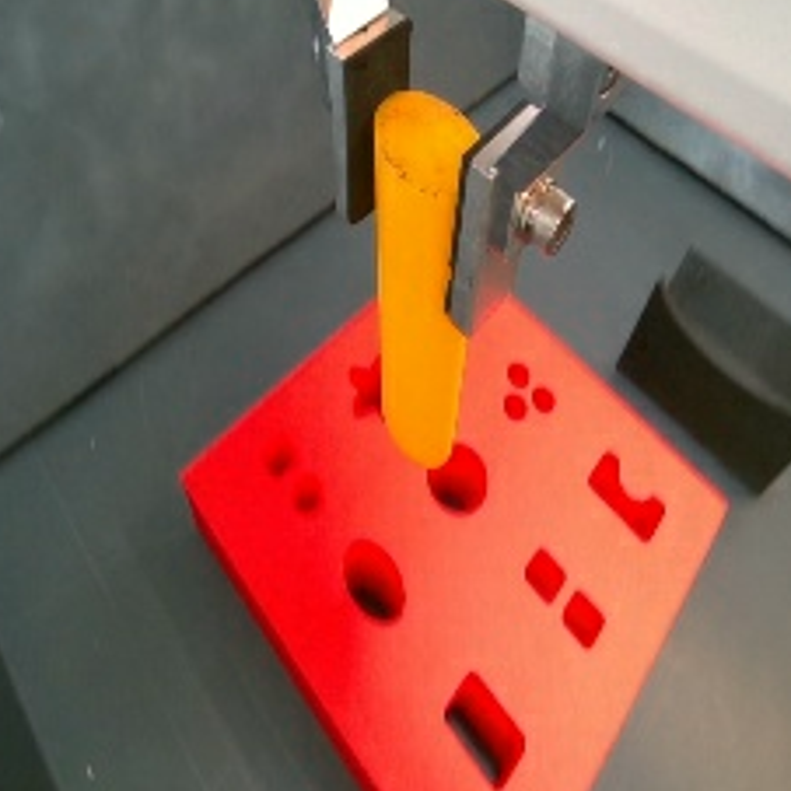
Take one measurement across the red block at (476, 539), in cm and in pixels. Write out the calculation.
True size ≈ 23.0 cm
Endpoints: (313, 703), (617, 399)
Size in the image = √((617 − 313)² + (703 − 399)²) = 430 px
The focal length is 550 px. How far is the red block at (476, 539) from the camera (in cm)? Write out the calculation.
Distance from the camera = focal length × true size ÷ size in the image = 550 × 23.0 ÷ 430 = 29.4 cm
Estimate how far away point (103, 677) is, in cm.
30.0
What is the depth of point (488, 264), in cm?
12.8
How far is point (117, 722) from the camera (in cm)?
29.0
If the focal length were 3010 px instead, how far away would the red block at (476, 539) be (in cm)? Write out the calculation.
Distance from the camera = focal length × true size ÷ size in the image = 3010 × 23.0 ÷ 430 = 161.0 cm
